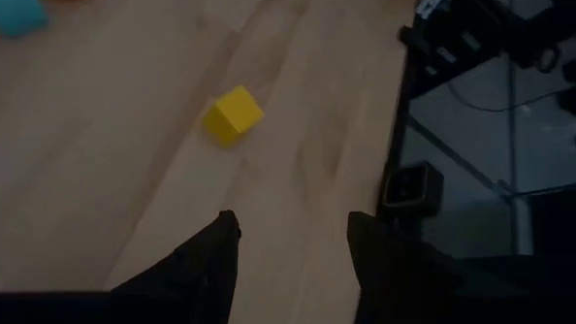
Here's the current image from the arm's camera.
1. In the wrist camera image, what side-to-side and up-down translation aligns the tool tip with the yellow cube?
36 mm left, 15 mm up
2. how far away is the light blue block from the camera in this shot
200 mm
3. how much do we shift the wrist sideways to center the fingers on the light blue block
175 mm left
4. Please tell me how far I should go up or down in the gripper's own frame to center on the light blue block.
84 mm up
